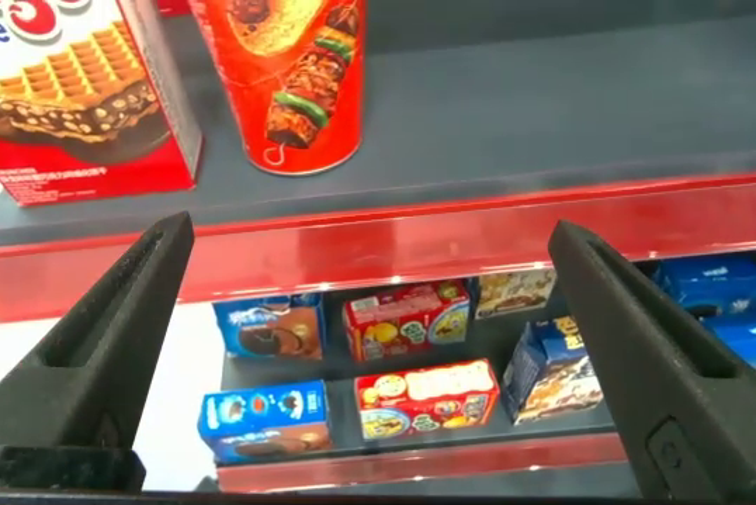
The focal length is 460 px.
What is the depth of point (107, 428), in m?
0.081
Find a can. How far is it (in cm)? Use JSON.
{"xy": [285, 44], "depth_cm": 18.7}
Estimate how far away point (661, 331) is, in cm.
8.7
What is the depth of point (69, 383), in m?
0.075
